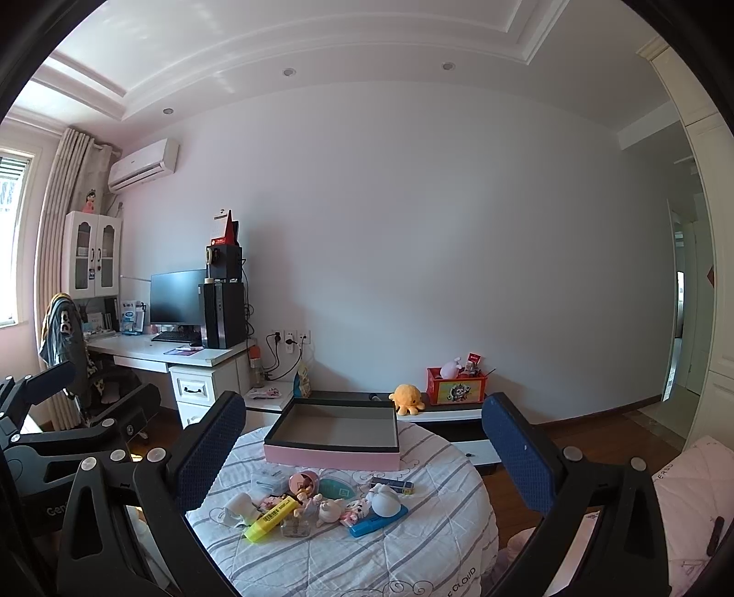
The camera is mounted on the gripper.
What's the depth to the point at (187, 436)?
7.5 centimeters

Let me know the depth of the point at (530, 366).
166.0 centimeters

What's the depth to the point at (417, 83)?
153.8 centimeters

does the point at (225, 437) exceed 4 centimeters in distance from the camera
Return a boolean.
true

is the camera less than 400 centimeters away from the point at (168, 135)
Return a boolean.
true

